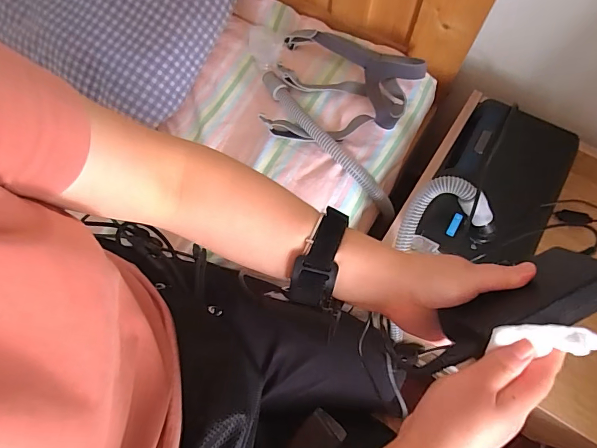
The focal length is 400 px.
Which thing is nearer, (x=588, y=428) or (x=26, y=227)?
(x=26, y=227)

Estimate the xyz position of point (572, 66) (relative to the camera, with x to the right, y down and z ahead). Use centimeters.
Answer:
(42.4, -24.4, 62.2)

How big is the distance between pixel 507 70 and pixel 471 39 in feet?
0.384

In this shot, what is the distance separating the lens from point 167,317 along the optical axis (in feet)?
1.372

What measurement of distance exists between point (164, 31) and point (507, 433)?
0.741 meters

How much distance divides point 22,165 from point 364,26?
68.3cm

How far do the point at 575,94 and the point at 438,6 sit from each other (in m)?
0.278

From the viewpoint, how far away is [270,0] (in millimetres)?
808

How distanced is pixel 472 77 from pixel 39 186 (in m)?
0.739

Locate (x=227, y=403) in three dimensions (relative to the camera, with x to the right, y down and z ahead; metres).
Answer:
(-0.076, 0.191, 0.418)

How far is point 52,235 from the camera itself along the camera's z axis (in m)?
0.223

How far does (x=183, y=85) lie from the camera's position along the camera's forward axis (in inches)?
28.63

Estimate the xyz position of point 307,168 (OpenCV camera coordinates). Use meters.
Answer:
(0.015, -0.094, 0.670)

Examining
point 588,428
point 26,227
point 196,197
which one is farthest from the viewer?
point 588,428

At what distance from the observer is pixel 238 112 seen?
0.766 meters

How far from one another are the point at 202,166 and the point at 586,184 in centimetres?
67.1

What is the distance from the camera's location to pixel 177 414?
0.373m

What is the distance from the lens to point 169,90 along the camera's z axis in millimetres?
710

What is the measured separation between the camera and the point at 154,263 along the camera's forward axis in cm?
47.0

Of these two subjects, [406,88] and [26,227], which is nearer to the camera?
[26,227]

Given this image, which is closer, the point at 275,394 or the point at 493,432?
the point at 493,432

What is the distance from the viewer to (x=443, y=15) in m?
0.616

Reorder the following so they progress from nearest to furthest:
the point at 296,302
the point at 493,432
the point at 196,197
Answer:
the point at 493,432, the point at 196,197, the point at 296,302
